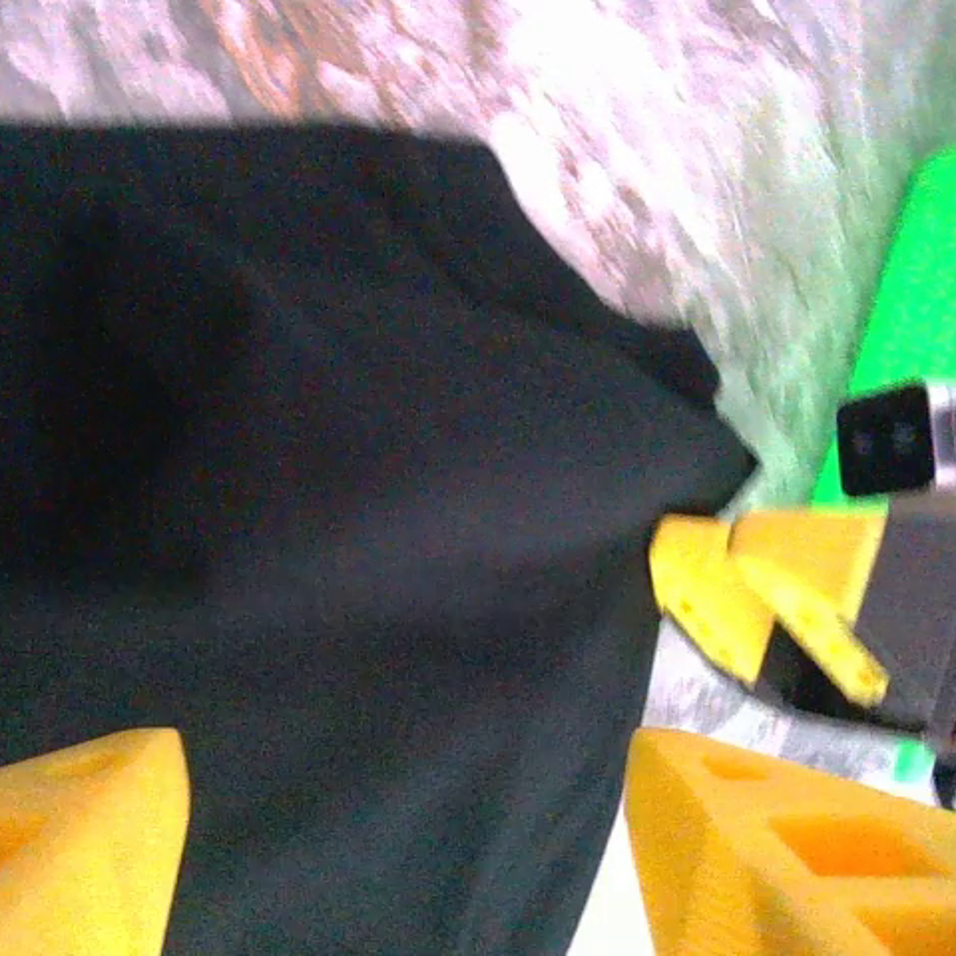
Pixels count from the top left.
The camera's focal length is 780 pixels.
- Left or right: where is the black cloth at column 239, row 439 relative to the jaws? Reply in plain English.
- From what I can see, left.
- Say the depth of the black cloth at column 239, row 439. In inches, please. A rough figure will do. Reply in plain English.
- That's 6 inches.
